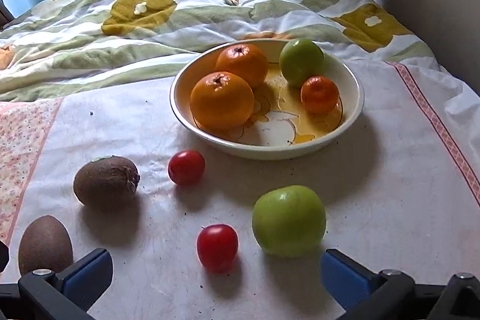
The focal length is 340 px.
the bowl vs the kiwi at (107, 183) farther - The bowl.
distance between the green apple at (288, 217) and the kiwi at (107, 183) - 5.9 inches.
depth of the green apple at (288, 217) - 8.7 inches.
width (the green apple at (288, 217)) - 2.0 inches.
